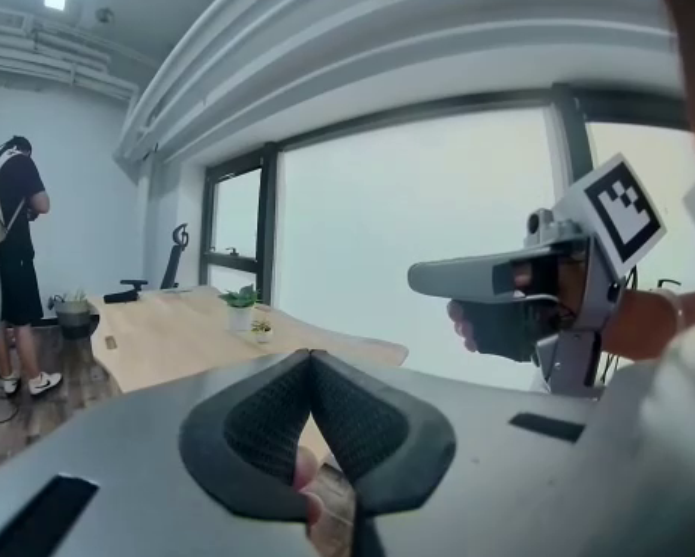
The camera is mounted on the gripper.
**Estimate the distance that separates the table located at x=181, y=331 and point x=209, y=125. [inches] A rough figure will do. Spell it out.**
sixty-four inches

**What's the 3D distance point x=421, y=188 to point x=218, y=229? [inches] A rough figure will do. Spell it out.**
seventy-one inches

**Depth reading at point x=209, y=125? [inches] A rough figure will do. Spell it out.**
fifty-two inches

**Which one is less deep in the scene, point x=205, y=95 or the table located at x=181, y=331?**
the table located at x=181, y=331

